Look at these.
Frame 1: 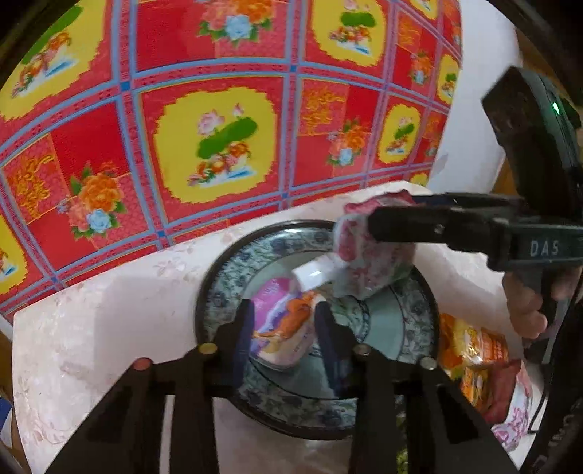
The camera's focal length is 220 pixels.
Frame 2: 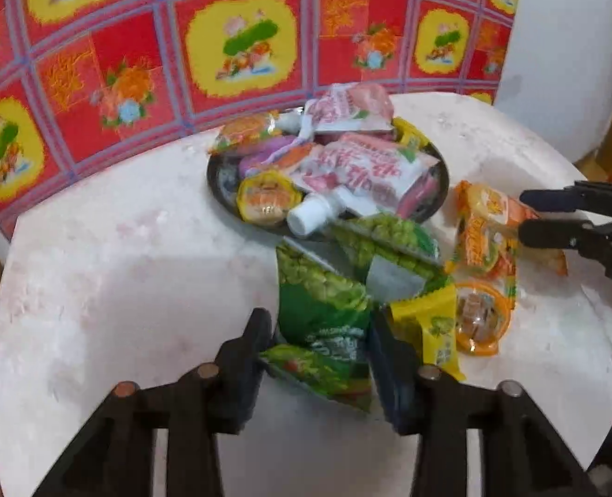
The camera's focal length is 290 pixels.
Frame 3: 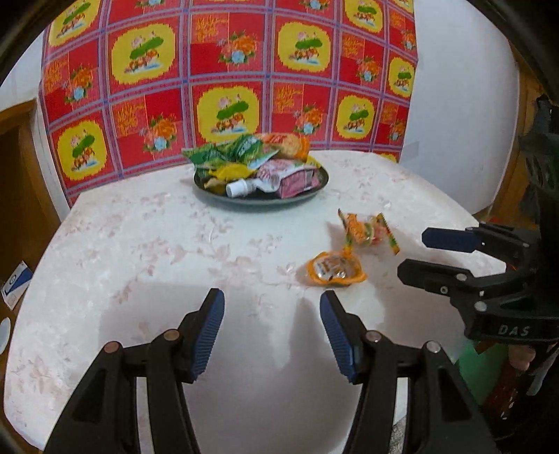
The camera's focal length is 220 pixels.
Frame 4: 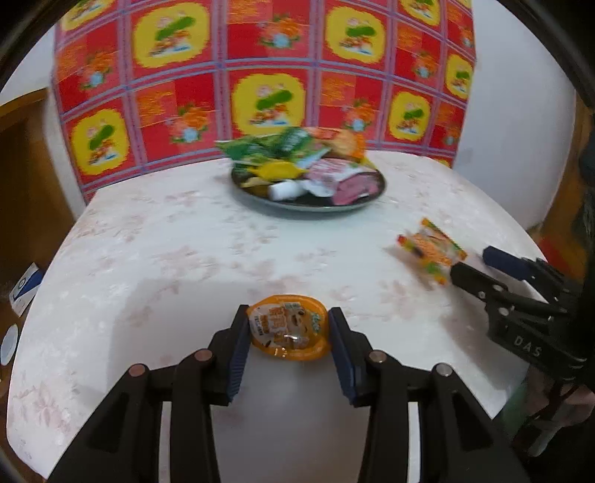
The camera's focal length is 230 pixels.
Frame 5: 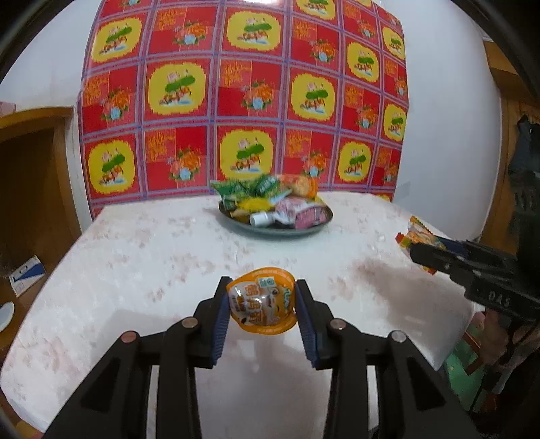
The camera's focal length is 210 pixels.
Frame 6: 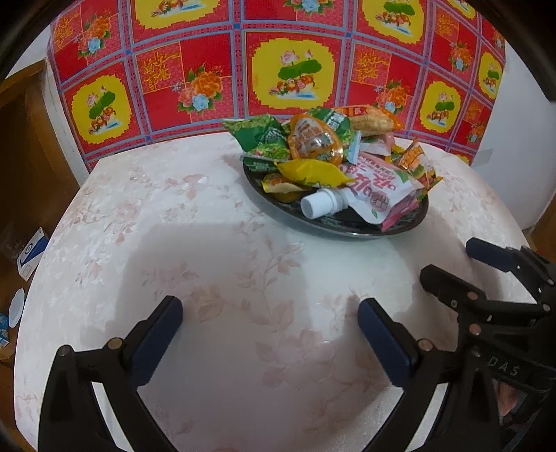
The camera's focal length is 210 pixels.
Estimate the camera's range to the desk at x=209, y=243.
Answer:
14.2 centimetres
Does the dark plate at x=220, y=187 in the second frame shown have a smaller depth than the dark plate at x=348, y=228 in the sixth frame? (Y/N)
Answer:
N
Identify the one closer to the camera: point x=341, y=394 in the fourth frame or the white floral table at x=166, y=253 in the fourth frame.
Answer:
point x=341, y=394 in the fourth frame
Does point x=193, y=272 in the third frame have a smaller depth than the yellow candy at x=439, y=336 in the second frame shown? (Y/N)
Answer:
N
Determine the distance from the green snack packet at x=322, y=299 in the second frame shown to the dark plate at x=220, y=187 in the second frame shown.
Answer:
11.5 centimetres
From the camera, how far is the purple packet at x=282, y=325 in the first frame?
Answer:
12.7 centimetres
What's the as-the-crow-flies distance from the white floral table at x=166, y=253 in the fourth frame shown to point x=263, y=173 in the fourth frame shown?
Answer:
10.4 centimetres
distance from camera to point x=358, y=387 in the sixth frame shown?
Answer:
8.3 centimetres
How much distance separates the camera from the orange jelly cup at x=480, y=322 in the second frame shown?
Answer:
11.5 centimetres
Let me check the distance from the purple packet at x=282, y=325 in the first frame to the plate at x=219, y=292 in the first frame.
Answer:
5.4 centimetres
